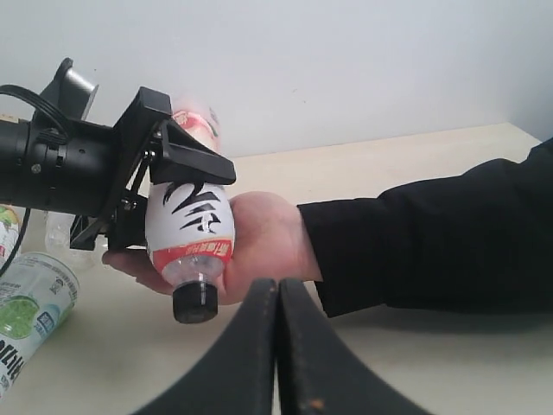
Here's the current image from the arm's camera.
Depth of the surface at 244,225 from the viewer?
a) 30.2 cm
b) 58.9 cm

a

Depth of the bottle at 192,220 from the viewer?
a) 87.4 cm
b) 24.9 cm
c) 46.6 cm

b

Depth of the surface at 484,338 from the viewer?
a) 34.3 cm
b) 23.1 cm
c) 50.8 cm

a

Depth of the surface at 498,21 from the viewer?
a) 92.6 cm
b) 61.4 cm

b

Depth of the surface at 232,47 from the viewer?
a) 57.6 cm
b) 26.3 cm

a

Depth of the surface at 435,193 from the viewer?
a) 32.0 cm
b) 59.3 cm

a

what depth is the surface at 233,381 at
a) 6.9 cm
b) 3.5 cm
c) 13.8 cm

a

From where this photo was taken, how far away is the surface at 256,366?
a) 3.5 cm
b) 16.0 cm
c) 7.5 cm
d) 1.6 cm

c

